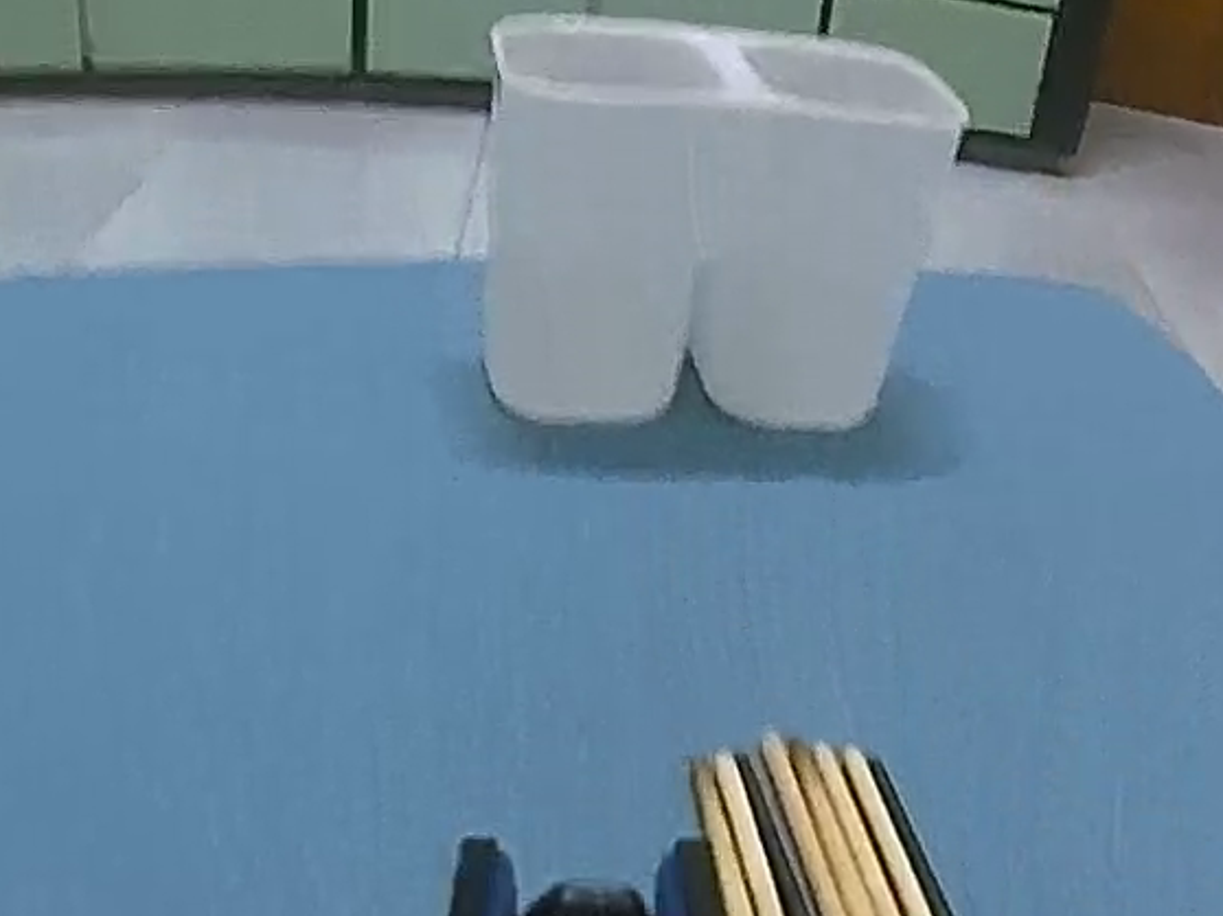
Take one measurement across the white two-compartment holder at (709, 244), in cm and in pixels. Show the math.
Real span ≈ 15.1 cm
Edges: (480, 211), (930, 252)
Span in pixels = √((930 - 480)² + (252 - 211)²) = 452 px
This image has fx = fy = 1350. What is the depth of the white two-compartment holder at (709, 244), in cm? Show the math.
Distance = focal length × real span / span in pixels = 1350 × 15.1 / 452 = 45.1 cm
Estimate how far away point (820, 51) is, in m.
0.45
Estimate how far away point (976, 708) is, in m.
0.37
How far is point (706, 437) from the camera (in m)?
0.47
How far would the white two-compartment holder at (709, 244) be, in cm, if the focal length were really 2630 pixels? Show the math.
Distance = focal length × real span / span in pixels = 2630 × 15.1 / 452 = 87.9 cm
